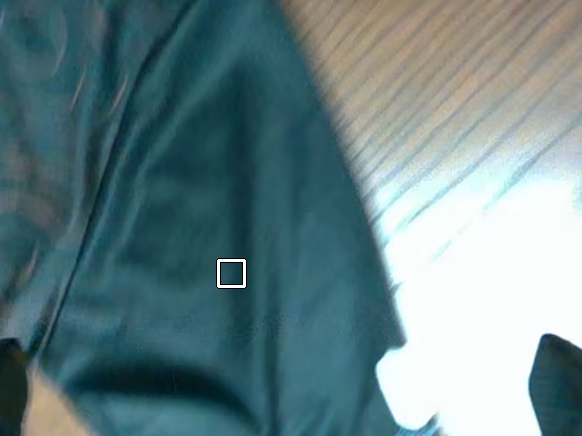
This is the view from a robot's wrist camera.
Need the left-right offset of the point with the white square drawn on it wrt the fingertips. left by 1.8 cm
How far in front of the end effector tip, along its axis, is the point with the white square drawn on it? 10.8 cm
